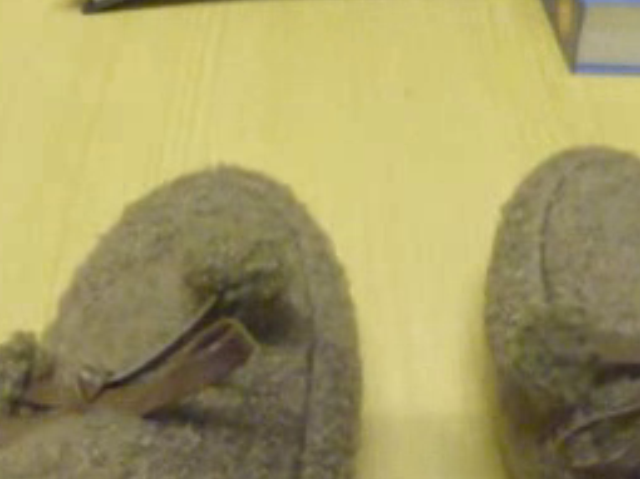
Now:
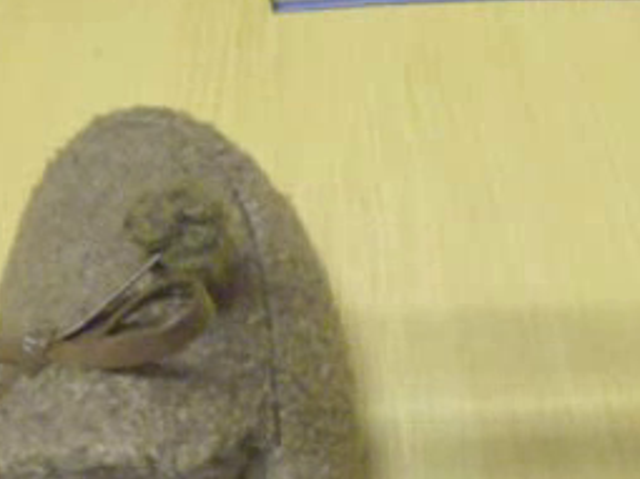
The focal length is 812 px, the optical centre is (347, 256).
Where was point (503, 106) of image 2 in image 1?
out of view
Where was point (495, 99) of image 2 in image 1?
out of view
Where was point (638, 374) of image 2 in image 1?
out of view
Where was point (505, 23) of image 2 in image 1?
out of view
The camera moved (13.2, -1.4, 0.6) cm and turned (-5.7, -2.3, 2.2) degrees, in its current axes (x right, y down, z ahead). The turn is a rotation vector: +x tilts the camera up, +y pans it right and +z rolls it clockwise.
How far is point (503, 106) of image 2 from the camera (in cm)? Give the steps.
Same point in image 1: out of view, so can't triangulate
Estimated depth ≈ 25.8 cm
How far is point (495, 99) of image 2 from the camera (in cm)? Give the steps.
Same point in image 1: out of view, so can't triangulate
Estimated depth ≈ 26.1 cm
